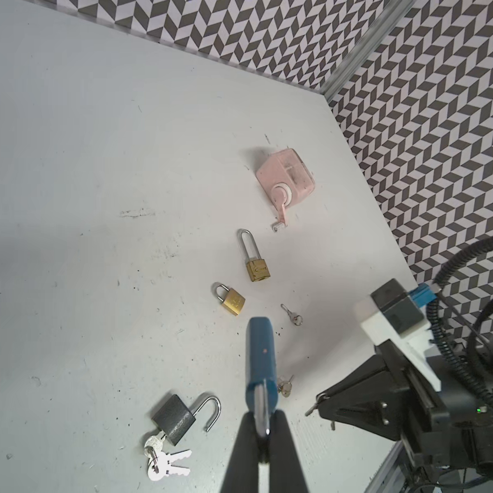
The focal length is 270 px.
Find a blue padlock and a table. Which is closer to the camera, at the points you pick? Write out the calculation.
Blue padlock: at (261, 355), depth ≈ 9.9 cm
Table: at (1, 214), depth ≈ 24.7 cm
Comparison: 9.9 < 24.7
Closer: blue padlock
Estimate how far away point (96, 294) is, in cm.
26.7
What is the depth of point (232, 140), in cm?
46.7
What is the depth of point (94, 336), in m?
0.254
